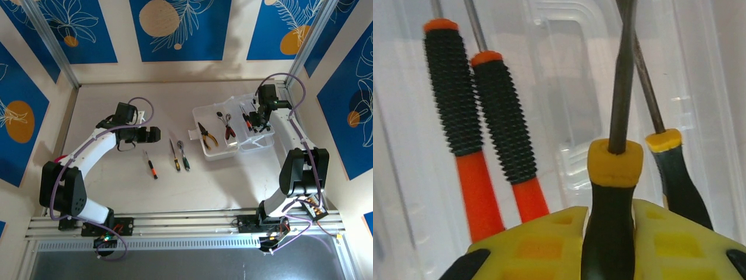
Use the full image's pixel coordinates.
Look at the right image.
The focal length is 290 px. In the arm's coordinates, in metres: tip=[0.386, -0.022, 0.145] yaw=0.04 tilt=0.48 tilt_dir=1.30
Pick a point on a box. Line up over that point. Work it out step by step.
Box: at (567, 26)
Going straight down, the gripper lands at: (606, 218)
Gap right in the image ≈ -0.010 m
Gap up in the image ≈ 0.096 m
Image right, in the arm's axes = (cos(yaw), sin(yaw)) = (cos(0.04), sin(0.04)) = (0.999, 0.040)
Image up, in the arm's axes = (-sin(yaw), cos(yaw)) = (-0.040, 0.999)
Move = gap right · image right + gap up · image up = -0.010 · (0.999, 0.040) + 0.096 · (-0.040, 0.999) = (-0.014, 0.096) m
Goal = tip + move = (0.386, -0.022) + (-0.014, 0.096) = (0.372, 0.074) m
Distance to move = √((-0.014)² + 0.096²) = 0.097 m
Already lined up (within 0.02 m)? 0.097 ≥ 0.02, so no
